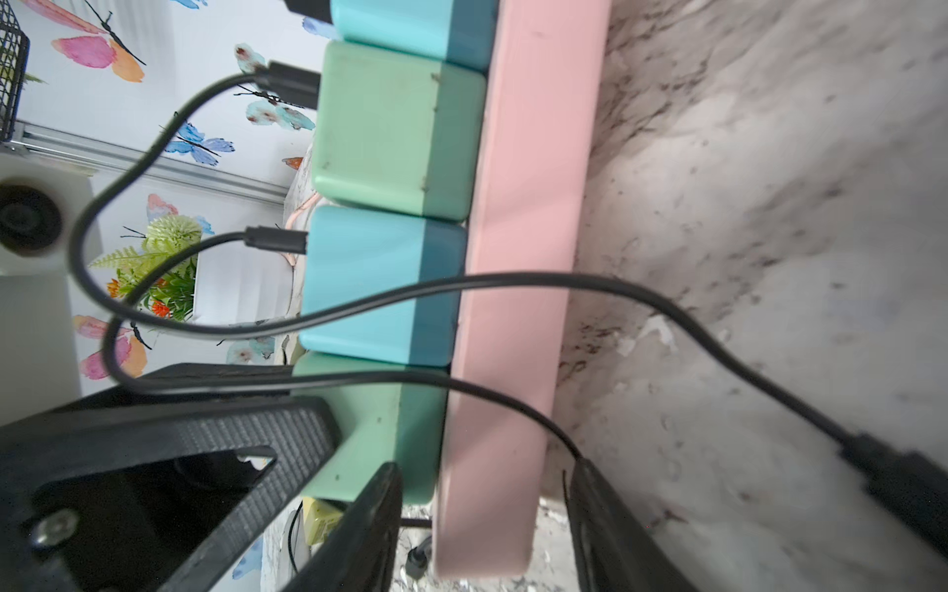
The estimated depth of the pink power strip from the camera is 0.077 m.
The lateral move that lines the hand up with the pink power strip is 0.016 m right.
